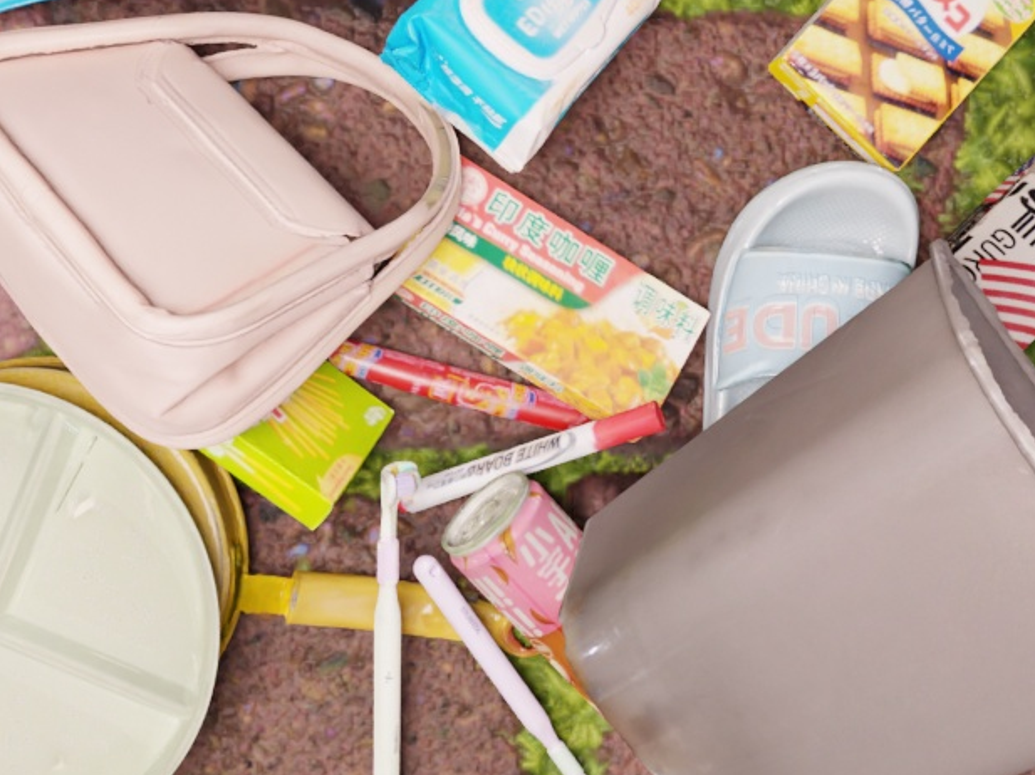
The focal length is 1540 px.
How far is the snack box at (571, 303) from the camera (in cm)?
78.7
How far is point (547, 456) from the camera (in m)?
0.77
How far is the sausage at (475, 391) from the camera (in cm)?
79.5
